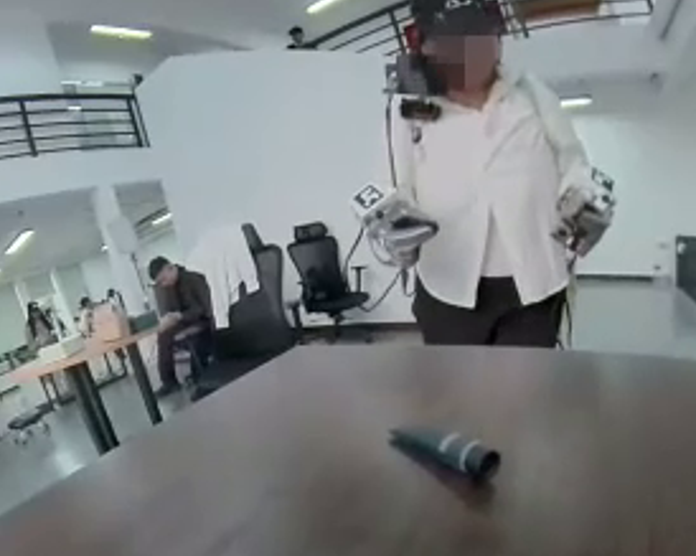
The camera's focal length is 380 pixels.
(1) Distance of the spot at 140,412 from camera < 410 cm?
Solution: yep
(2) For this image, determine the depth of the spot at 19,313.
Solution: ~420 cm
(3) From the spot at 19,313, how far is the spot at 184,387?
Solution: ~340 cm
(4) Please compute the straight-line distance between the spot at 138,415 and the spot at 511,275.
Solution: ~285 cm
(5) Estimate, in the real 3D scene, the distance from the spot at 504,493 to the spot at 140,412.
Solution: ~316 cm
